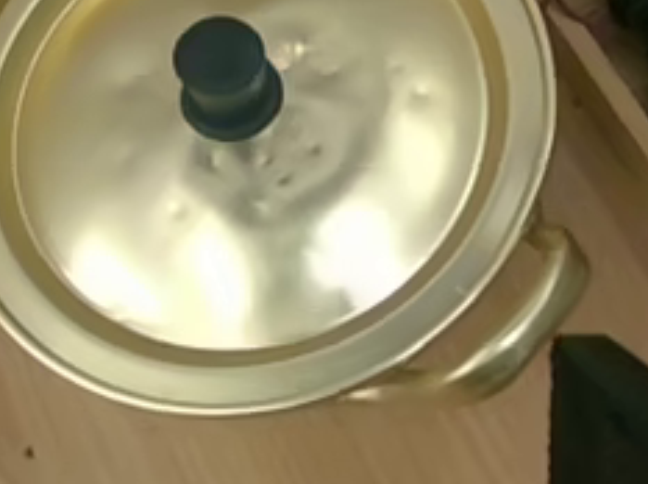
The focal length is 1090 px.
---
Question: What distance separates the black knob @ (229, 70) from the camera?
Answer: About 27.0 cm.

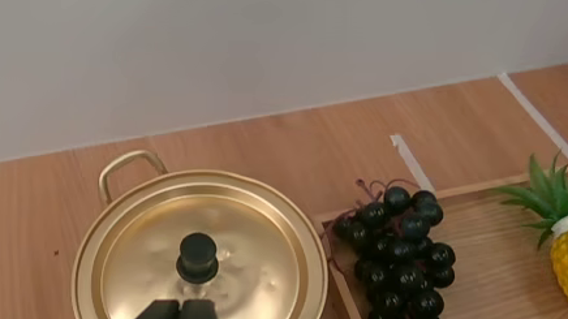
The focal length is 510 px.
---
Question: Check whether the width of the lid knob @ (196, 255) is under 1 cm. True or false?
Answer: False.

